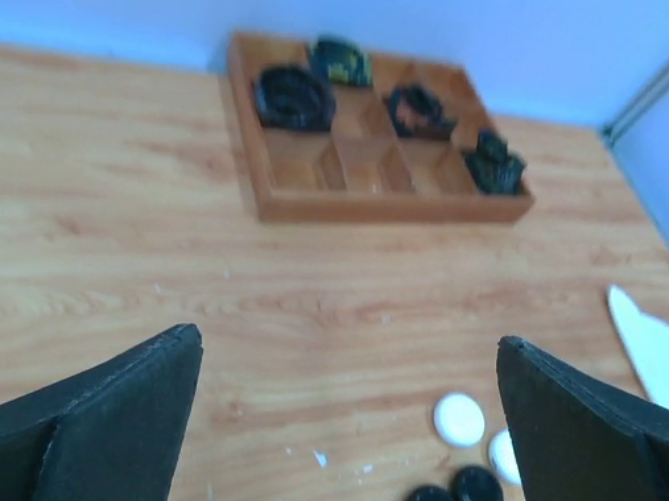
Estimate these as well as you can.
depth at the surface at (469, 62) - 78 centimetres
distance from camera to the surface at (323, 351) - 48 centimetres
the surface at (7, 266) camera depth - 43 centimetres
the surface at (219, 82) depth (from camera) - 65 centimetres
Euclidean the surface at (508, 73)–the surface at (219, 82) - 45 centimetres
